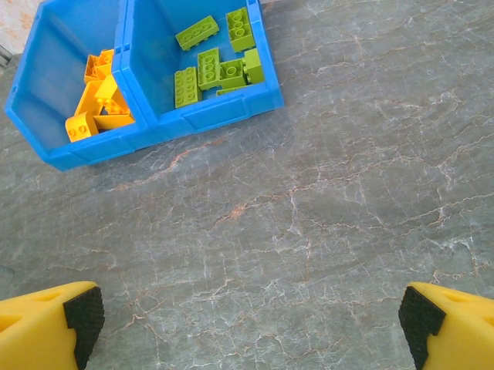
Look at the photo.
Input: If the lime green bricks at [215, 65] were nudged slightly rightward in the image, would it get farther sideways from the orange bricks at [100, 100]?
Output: yes
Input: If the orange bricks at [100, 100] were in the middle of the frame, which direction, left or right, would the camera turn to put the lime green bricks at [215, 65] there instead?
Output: right
